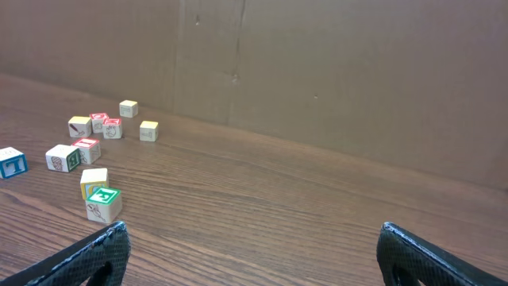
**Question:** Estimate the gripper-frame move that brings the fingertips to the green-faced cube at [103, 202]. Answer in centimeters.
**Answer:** 17.8 to the left; 12.1 down; 17.4 forward

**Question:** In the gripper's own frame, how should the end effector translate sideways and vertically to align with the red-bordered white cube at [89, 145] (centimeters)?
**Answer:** 26.0 to the left; 10.3 down

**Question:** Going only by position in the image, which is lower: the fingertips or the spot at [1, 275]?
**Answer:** the spot at [1, 275]

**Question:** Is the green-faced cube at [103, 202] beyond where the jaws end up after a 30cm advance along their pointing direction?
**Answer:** no

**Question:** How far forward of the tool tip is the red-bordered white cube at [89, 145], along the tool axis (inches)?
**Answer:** 11.5

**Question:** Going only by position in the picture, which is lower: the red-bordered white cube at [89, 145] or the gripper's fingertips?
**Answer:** the gripper's fingertips

